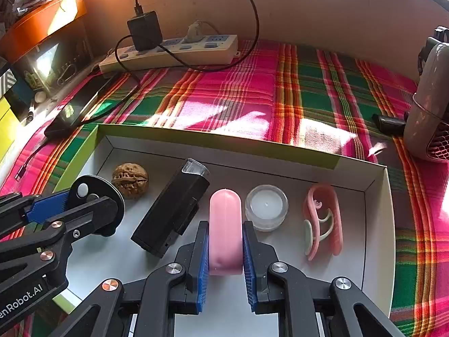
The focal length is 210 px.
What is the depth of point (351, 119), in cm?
19.2
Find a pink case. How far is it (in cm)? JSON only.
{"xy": [225, 255], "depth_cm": 10.1}
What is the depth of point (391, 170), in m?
0.15
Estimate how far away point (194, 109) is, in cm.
21.3
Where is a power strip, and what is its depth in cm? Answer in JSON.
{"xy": [214, 49], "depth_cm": 25.7}
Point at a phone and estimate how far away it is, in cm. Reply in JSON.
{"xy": [75, 110], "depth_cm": 23.6}
